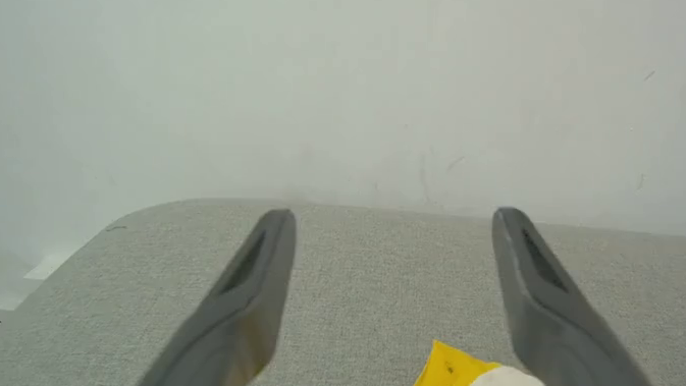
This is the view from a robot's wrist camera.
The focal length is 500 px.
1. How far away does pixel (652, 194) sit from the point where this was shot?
approximately 576 mm
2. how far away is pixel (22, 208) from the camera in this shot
approximately 754 mm
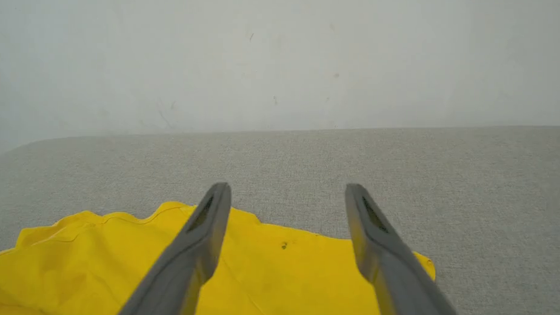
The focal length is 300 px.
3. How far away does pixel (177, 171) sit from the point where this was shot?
approximately 403 mm
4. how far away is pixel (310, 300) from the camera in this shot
approximately 223 mm
